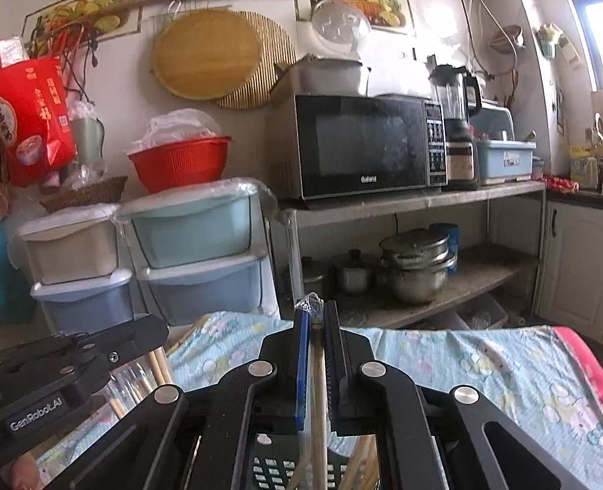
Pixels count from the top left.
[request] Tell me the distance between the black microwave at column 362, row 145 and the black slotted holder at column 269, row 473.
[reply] ~715 mm
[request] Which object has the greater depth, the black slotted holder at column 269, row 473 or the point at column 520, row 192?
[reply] The point at column 520, row 192
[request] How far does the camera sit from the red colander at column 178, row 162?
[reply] ~648 mm
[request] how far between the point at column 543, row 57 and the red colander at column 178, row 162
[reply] ~1860 mm
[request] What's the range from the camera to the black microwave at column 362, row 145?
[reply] ~726 mm
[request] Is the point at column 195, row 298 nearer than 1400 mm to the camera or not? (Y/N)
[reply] Y
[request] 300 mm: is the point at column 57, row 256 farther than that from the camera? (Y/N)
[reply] Y
